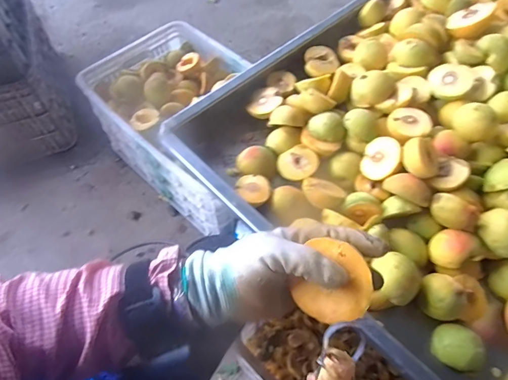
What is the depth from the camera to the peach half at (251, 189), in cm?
53.8
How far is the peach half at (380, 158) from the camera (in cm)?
53.9
